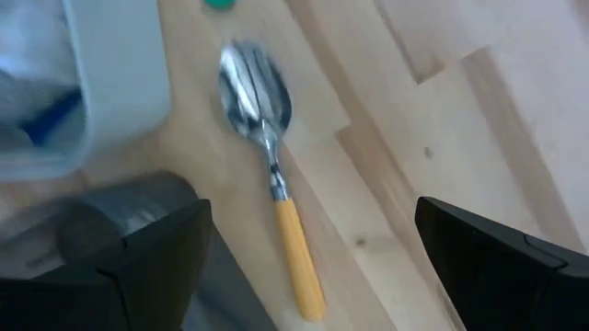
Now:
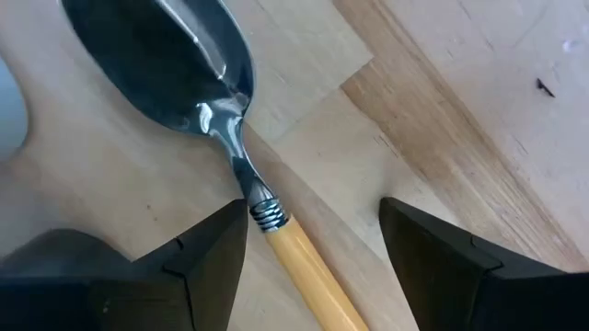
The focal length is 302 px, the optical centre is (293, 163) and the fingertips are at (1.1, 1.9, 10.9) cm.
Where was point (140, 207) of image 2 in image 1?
[209, 173]
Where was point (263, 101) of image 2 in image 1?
[294, 134]
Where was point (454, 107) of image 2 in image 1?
[388, 155]
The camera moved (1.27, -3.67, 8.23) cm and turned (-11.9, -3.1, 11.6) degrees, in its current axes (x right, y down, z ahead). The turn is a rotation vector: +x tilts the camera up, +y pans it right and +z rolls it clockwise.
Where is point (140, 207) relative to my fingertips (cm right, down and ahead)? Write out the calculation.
Match in image 1: (209, 173)
Lens distortion: small
Without the rotation = (209, 173) rotated by (11.9, 3.1, -11.6) degrees = (223, 126)
Disparity in x = 223 − 140 = 83 px
Pixels from centre = 223 − 293 = -70 px
Depth = (focal length × move right − pixels from centre × move ahead) / disparity = (302 × 1.27 − (-70) × 8.23) / 83 = (383.54 − (-576.1)) / 83 = 959.64 / 83 = 11.6 cm
Right of the camera = (x − centre x) × depth / focal length = (140 − 293) × 11.6 / 302 = -5.9 cm
Down from the camera = (y − centre y) × depth / focal length = (207 − 163) × 11.6 / 302 = 1.7 cm
Offset = (right, down, depth) − fingertips = (-5.9, 1.7, 11.6) − (1.1, 1.9, 10.9) = (-7.0, -0.2, 0.7) cm
Is that point where the fingertips would close? no
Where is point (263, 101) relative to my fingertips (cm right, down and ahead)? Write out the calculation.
Match in image 1: (294, 134)
Lens distortion: small
Without the rotation = (294, 134) rotated by (11.9, 3.1, -11.6) degrees = (298, 68)
Disparity in x = 298 − 263 = 35 px
Pixels from centre = 298 − 293 = 5 px
Depth = (focal length × move right − pixels from centre × move ahead) / disparity = (302 × 1.27 − 5 × 8.23) / 35 = (383.54 − 41.15) / 35 = 342.39 / 35 = 9.8 cm
Right of the camera = (x − centre x) × depth / focal length = (263 − 293) × 9.8 / 302 = -1.0 cm
Down from the camera = (y − centre y) × depth / focal length = (101 − 163) × 9.8 / 302 = -2.0 cm
Offset = (right, down, depth) − fingertips = (-1.0, -2.0, 9.8) − (1.1, 1.9, 10.9) = (-2.1, -3.9, -1.1) cm
Is that point where the fingertips would close? no
